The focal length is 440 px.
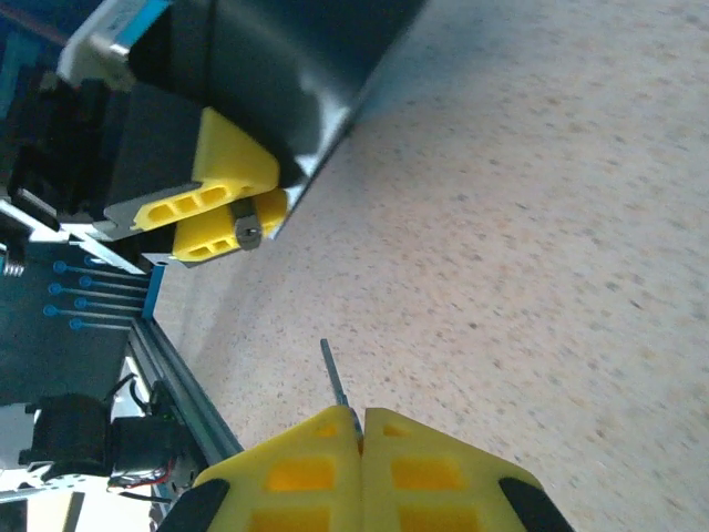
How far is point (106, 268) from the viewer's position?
28.28 inches

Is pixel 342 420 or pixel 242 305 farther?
pixel 242 305

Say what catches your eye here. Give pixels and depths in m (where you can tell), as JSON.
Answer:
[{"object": "padlock", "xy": [246, 229], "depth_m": 0.201}, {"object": "key", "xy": [334, 371]}]

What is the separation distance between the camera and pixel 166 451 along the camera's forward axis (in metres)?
0.483

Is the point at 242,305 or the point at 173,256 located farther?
the point at 242,305

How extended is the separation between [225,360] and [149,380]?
10.11 inches

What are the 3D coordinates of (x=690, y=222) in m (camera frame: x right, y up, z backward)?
(0.128, 0.019, -0.165)

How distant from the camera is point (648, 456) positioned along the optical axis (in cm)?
16.2

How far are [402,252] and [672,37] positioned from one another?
16.8cm

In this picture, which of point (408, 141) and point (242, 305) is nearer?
point (408, 141)

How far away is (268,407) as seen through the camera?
37.3 cm

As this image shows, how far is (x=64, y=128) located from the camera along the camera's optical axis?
17.2 cm

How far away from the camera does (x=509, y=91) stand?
23.9cm

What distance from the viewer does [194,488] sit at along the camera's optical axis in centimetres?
6.3

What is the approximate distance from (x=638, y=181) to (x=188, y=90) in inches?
7.64

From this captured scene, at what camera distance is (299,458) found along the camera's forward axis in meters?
0.072

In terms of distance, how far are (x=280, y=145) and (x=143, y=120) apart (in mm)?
56

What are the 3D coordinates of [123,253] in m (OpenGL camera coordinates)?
(-0.112, 0.008, -0.208)
